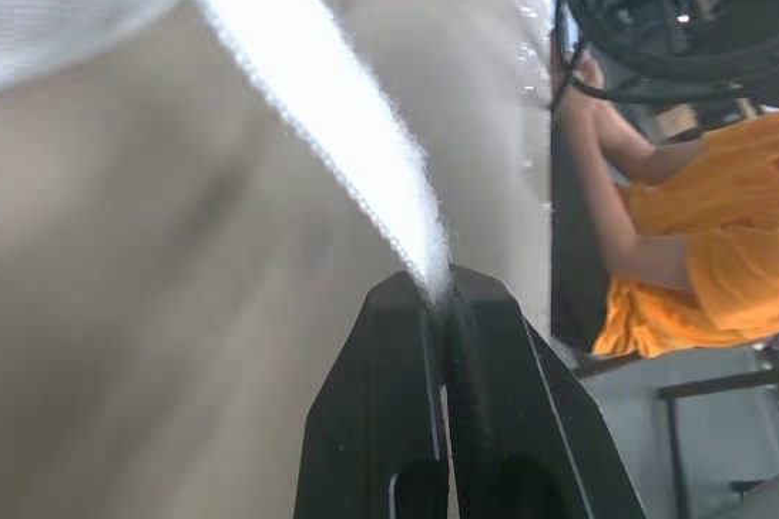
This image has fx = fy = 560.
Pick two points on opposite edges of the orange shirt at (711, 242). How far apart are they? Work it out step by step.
Physical size ≈ 32.0 cm
Edge pixels: (703, 155), (721, 345)
Apparent size = √((721 − 703)² + (345 − 155)²) = 191 px
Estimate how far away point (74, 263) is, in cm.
8.4
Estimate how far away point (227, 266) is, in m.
0.104
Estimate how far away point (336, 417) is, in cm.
6.5
